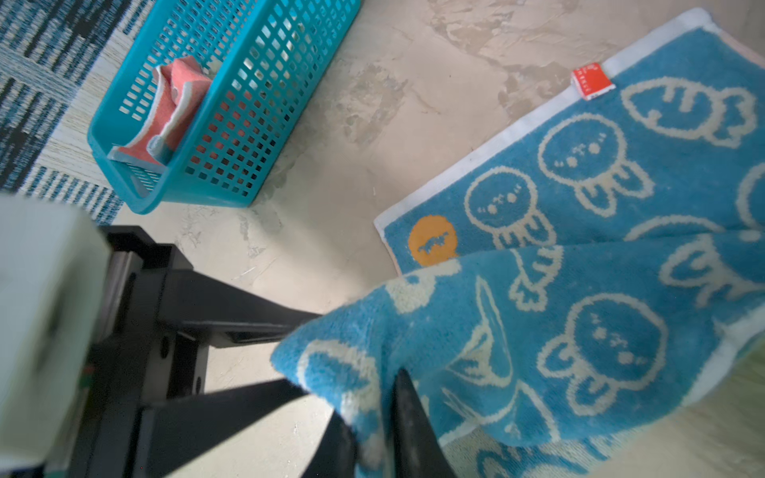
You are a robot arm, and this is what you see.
Compared with the fingertips, the towel seen at column 580, row 309 sits off to the side by 121 mm right.
Compared with the fingertips, the red tag sits off to the side by 156 mm right.
The fingertips would come level with the red tag after a forward move of 156 mm.
Aiming the end effector at the red tag requires, in the camera image, a move up.
